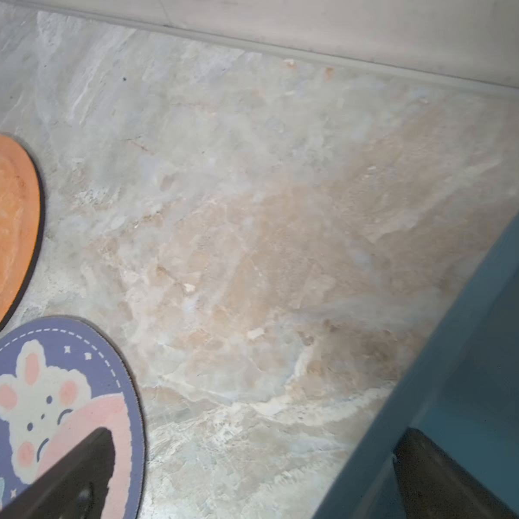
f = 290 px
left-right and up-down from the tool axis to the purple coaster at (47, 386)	Left by 0.154 m, down by 0.078 m.
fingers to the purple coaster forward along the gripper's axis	0.092 m.
